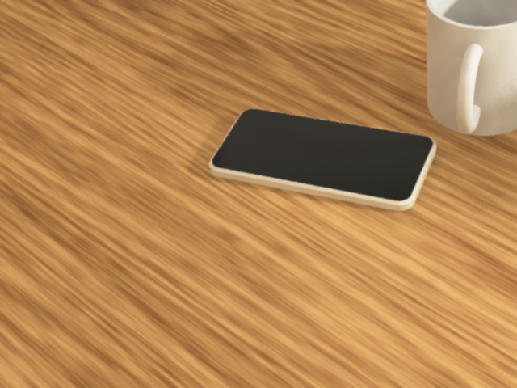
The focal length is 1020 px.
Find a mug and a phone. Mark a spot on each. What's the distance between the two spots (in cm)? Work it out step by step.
Mug: pixel (473, 61), depth ≈ 62.5 cm
Phone: pixel (325, 158), depth ≈ 67.7 cm
Gap in the image plane ≈ 10.5 cm
Depth gap = 67.7 - 62.5 = 5.2 cm
Straight-line distance = sqrt(gap in the image plane^2 + depth gap^2) = sqrt(10.5^2 + 5.2^2) = 11.7 cm
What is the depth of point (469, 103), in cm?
62.8
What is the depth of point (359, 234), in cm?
63.3
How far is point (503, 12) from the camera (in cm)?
70.1
